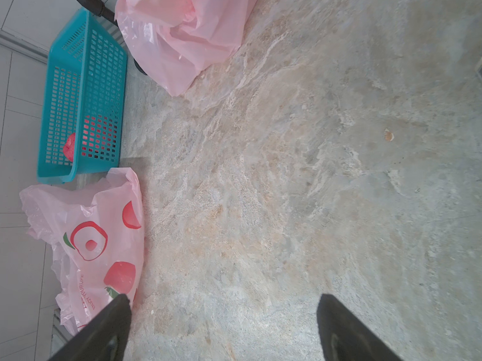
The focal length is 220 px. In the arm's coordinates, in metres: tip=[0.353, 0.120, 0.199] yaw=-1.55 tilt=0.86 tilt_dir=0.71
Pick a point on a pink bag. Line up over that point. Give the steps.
Pink bag: at (180, 18)
Where the gripper would land: (324, 251)
Gap right in the image ≈ -0.124 m
Gap up in the image ≈ 0.262 m
Image right, in the arm's axes = (cos(yaw), sin(yaw)) = (cos(-1.55), sin(-1.55)) = (0.021, -1.000)
Image up, in the arm's axes = (-sin(yaw), cos(yaw)) = (1.000, 0.021)
Move = gap right × image right + gap up × image up = -0.124 × (0.021, -1.000) + 0.262 × (1.000, 0.021) = (0.259, 0.130) m
Goal = tip + move = (0.353, 0.120) + (0.259, 0.130) = (0.612, 0.250) m
Distance to move = √(0.259² + 0.130²) = 0.290 m
Lined up already (within 0.02 m)? 0.290 ≥ 0.02, so no
